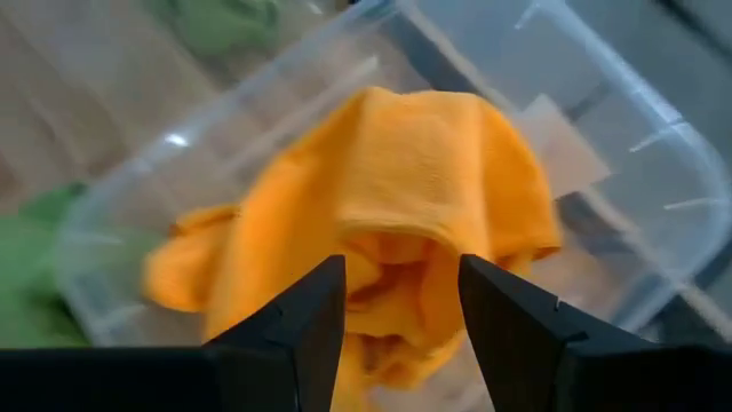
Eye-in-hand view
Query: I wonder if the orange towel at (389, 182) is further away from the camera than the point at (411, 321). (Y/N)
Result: N
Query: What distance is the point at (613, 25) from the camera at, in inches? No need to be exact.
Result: Approx. 14 in
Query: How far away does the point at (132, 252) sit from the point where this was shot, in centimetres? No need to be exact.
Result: Approx. 30 cm
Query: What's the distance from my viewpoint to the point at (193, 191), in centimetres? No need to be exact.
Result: Approx. 31 cm
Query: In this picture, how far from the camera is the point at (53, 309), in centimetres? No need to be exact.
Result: Approx. 28 cm
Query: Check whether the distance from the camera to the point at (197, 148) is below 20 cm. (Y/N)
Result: N
